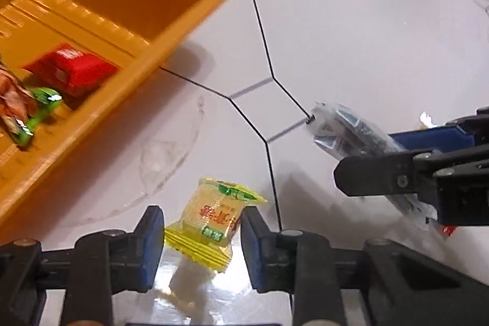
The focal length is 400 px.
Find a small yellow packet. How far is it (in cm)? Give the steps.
Location: (203, 232)
Opposite edges: (190, 257), (234, 183)
Span in the image = sqrt((234 - 190)^2 + (257 - 183)^2) = 86 px
Physical span ≈ 3.6 cm
Depth = focal length * physical span / span in the image = 400 * 3.6 / 86 = 16.7 cm
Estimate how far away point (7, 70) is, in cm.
26.4
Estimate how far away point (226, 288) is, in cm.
21.7
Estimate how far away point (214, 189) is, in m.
0.166
